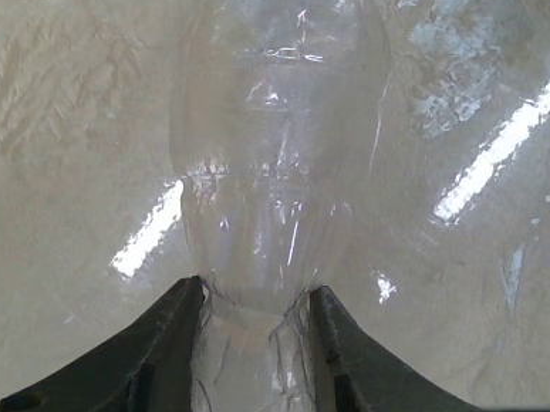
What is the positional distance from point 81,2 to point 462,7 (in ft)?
0.479

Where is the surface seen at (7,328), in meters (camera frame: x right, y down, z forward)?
(-0.116, 0.053, 0.242)

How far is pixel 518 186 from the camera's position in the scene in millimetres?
212

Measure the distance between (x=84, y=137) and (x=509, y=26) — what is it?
6.70 inches

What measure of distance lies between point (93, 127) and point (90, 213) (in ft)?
0.117

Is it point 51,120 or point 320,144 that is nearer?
point 320,144

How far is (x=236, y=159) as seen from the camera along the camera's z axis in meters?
0.128

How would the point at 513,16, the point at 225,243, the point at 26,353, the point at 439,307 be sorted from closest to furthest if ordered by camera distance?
the point at 225,243
the point at 513,16
the point at 439,307
the point at 26,353

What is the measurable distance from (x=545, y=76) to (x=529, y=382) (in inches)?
4.83

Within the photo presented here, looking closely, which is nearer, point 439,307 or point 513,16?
point 513,16

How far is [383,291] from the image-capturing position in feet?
0.733

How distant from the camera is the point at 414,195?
0.709 ft

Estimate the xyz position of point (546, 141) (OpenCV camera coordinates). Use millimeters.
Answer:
(104, -25, 208)

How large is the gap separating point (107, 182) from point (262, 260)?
121 mm

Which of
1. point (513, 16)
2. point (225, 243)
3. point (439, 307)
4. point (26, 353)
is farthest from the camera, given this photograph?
point (26, 353)

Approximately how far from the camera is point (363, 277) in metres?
0.223

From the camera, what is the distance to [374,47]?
7.77 inches

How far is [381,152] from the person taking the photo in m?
0.215

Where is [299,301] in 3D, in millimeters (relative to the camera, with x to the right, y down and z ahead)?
(6, 23, 131)

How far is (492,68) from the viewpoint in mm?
206

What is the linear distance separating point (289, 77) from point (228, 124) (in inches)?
0.77

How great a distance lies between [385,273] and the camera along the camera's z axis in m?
0.222
